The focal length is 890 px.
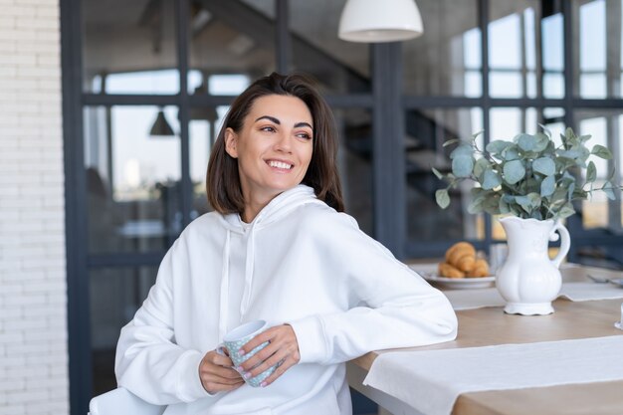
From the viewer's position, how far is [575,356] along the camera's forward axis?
1.68 meters

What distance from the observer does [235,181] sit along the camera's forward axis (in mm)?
2211

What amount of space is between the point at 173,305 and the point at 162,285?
6 centimetres

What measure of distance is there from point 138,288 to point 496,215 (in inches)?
127

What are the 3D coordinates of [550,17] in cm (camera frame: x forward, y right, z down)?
(553, 148, -118)

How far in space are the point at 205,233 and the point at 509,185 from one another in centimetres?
79

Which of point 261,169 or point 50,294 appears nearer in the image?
point 261,169

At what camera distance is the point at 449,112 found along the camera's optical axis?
25.7 feet

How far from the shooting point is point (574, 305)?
246 centimetres

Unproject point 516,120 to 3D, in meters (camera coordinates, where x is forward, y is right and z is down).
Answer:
(5.89, 1.35, -0.57)

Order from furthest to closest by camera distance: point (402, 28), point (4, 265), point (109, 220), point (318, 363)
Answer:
point (109, 220) > point (4, 265) > point (402, 28) > point (318, 363)

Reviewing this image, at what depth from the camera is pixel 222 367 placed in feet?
5.90

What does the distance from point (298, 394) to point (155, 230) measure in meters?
3.66

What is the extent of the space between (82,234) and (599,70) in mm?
3371

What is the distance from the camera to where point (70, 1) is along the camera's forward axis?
184 inches

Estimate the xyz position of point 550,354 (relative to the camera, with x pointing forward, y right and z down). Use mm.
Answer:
(1702, 456, 281)

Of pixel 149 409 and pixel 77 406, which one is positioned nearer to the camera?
pixel 149 409

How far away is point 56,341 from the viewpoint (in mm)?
4625

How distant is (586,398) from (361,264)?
61cm

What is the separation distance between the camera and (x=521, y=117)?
19.2 feet

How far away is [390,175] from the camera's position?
512 centimetres

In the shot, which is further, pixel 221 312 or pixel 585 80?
pixel 585 80

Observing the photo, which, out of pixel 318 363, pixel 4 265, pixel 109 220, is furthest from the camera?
pixel 109 220
